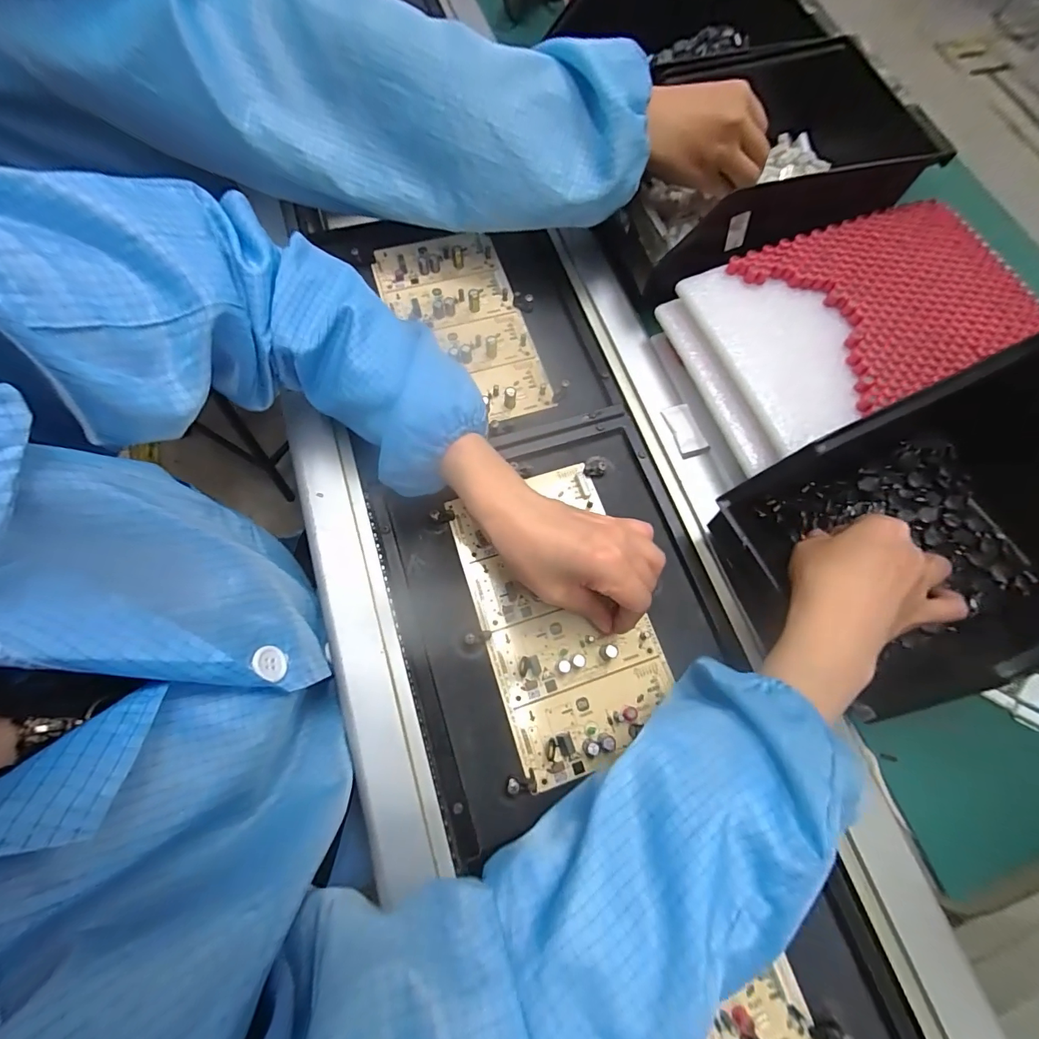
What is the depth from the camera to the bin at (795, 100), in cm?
40.3
